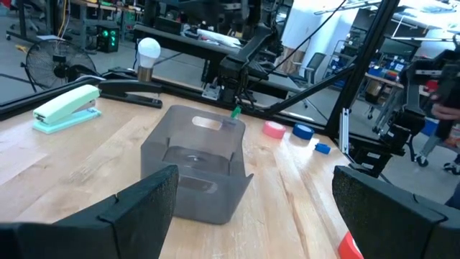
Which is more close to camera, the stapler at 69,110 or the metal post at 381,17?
the stapler

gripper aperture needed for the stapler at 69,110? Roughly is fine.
around 6 centimeters

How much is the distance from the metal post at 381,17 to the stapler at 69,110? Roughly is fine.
around 79 centimeters

